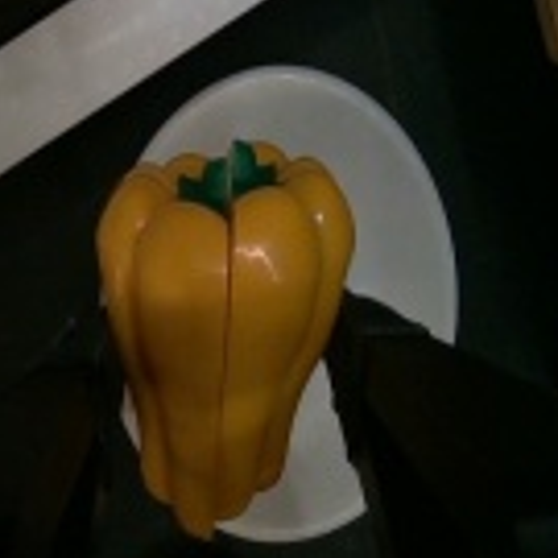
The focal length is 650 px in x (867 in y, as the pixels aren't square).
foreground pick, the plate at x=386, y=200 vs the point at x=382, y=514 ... point at x=382, y=514
